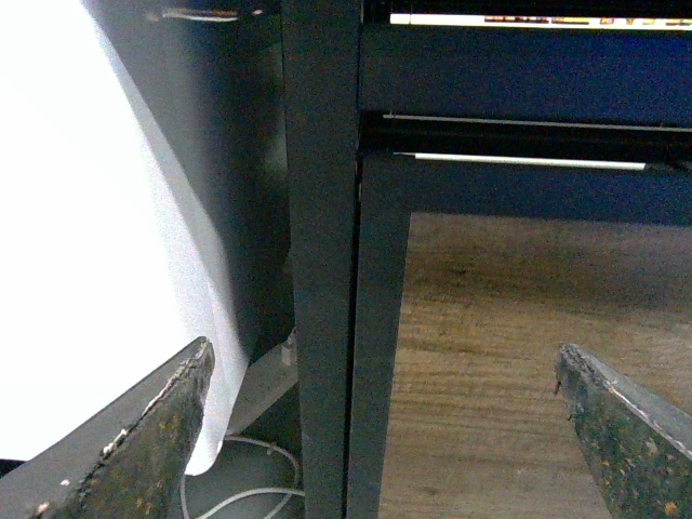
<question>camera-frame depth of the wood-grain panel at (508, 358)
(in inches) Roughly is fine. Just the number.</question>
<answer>11</answer>
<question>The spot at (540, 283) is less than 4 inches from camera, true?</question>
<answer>No</answer>
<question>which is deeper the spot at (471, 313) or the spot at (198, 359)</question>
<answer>spot at (471, 313)</answer>
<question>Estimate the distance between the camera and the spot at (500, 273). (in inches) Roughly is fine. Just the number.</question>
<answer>10</answer>
